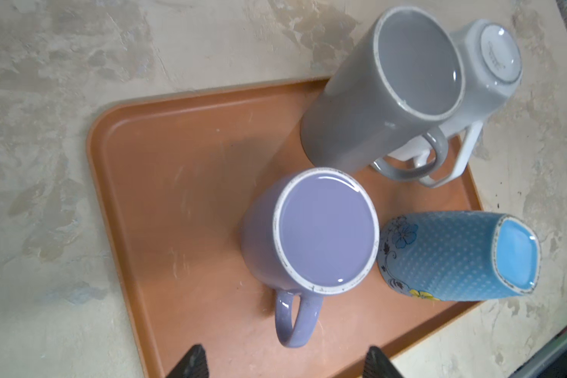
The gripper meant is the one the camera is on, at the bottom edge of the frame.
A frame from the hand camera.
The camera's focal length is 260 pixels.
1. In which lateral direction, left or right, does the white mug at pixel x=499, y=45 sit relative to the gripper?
right
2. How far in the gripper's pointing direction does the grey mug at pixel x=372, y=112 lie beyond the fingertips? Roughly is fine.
12 centimeters
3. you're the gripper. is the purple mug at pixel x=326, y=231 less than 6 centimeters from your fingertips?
nope
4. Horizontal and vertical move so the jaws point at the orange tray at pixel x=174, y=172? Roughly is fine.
left 9 centimeters, then up 2 centimeters
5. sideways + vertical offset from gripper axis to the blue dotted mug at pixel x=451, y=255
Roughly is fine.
right 13 centimeters, then down 3 centimeters
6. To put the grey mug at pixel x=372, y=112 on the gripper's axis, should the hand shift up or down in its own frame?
up
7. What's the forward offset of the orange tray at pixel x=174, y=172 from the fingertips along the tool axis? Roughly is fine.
15 centimeters
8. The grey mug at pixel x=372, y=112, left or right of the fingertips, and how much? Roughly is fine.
right 6 centimeters
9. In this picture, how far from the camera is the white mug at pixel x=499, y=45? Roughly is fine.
20 centimeters
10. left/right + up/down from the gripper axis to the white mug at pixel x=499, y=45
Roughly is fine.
right 17 centimeters, then up 11 centimeters
